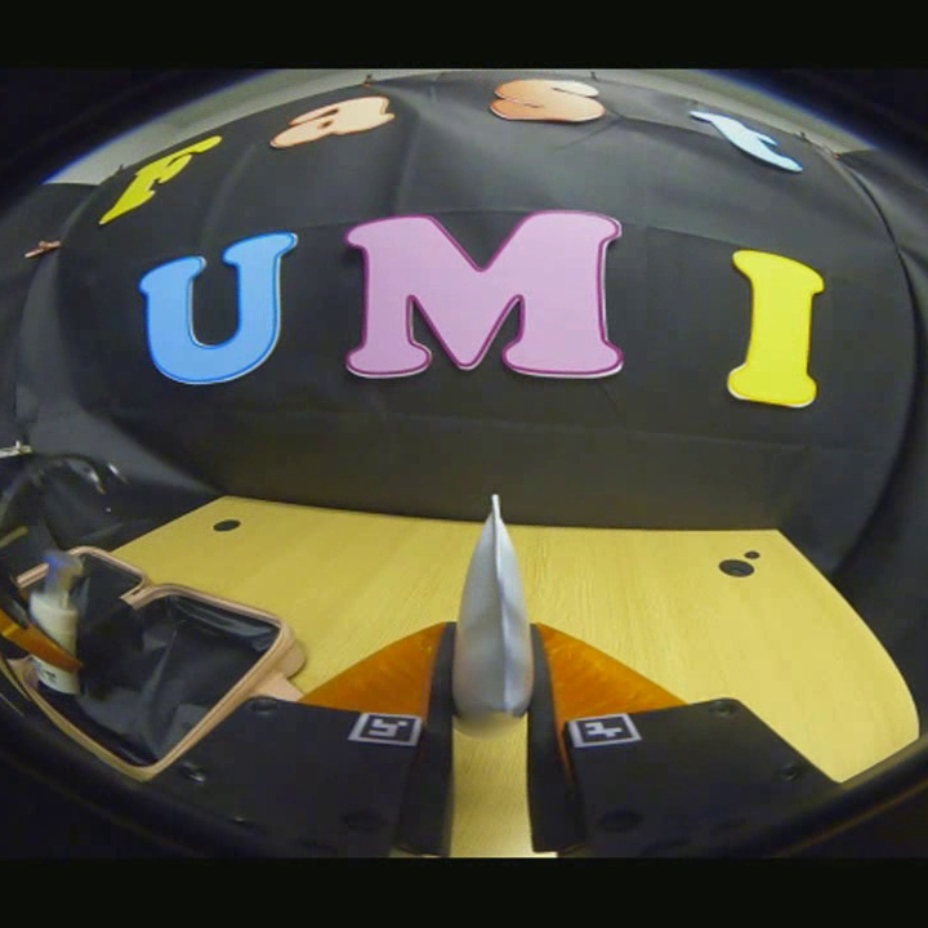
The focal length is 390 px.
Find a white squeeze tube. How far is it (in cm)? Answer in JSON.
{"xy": [490, 639], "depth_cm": 10.2}
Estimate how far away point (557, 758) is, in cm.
6.3
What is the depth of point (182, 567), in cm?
46.7
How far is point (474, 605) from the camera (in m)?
0.113
